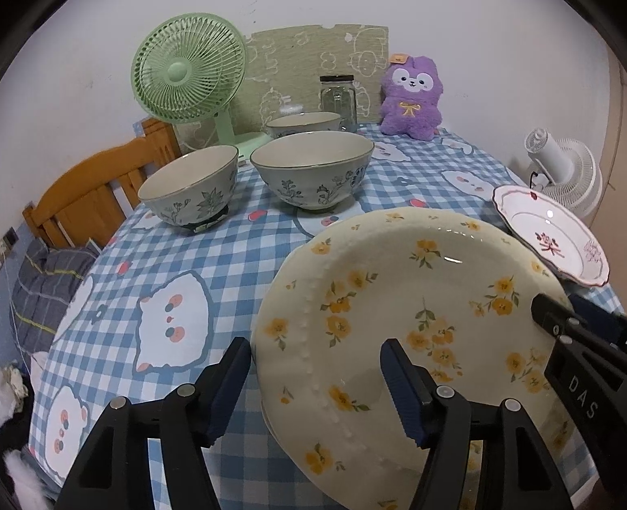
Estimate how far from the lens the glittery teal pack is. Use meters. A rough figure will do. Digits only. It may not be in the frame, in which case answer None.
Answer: None
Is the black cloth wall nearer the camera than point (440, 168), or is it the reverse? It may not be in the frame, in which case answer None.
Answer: None
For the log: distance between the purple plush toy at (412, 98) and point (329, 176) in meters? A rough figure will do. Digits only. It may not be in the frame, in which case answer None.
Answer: 0.39
